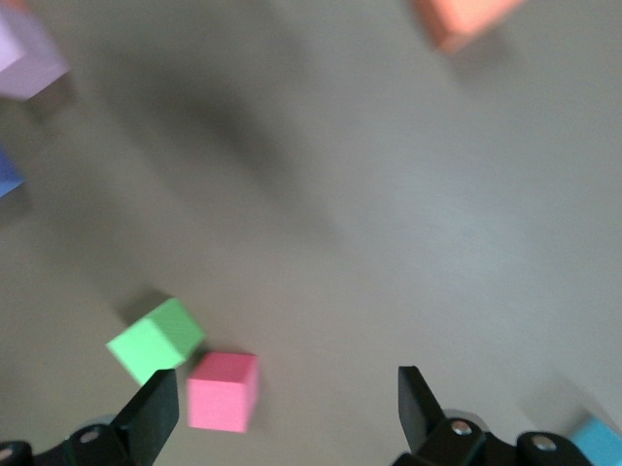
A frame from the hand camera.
Which is farther from the gripper's fingertips, the blue block at (599,442) or the orange block at (454,21)?
The blue block.

Which way should the gripper move sideways to line up with the cube at (158,342), left or right?
Left.

Compared with the orange block at (454,21), which side is the pink block at (224,387) on in the image, left or right?
Left.

Direction in the image for moving the blue block at (599,442) to the cube at (158,342)? Answer up or down.
Up.

To get to the orange block at (454,21), does the pink block at (224,387) need to travel up or down in the frame?
Up.

do the fingertips overshoot the cube at (158,342) when the gripper goes 11 centimeters forward?
No.

